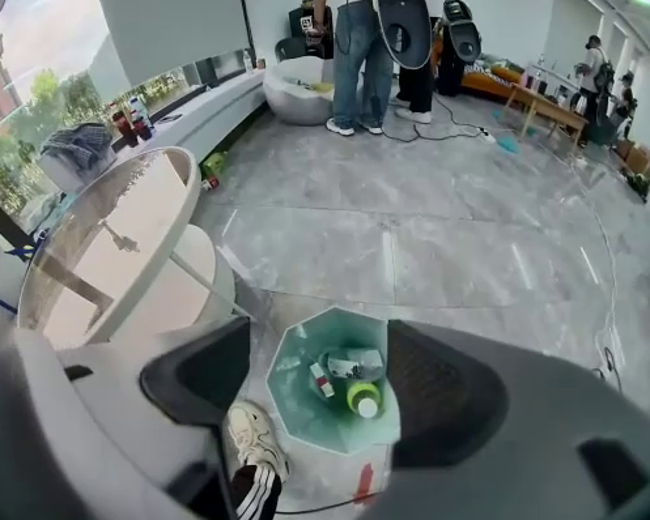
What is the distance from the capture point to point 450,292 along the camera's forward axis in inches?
24.97

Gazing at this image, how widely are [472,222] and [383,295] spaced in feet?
1.840

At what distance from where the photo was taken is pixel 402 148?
1.106 m

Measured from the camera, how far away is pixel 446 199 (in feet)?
2.810

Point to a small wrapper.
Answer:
[319, 382]

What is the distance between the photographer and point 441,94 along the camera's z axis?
5.857 feet

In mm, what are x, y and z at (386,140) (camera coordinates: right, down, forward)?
(432, -797, 1163)

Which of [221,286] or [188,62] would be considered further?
[188,62]

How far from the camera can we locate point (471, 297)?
24.27 inches

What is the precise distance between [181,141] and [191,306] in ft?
2.993

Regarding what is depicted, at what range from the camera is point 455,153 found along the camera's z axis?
3.495 ft

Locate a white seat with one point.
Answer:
[196, 277]

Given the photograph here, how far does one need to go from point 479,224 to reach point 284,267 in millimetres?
867

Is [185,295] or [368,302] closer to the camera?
[185,295]

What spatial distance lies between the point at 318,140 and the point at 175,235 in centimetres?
123.5

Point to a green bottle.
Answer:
(360, 397)

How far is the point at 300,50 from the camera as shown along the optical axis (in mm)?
1588

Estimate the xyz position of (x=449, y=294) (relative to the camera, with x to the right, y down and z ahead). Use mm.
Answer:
(423, 129, 629)

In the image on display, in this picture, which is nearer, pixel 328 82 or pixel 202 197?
pixel 202 197

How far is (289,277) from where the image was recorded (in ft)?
2.284

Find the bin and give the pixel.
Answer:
[297, 410]

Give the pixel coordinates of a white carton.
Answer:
(353, 363)
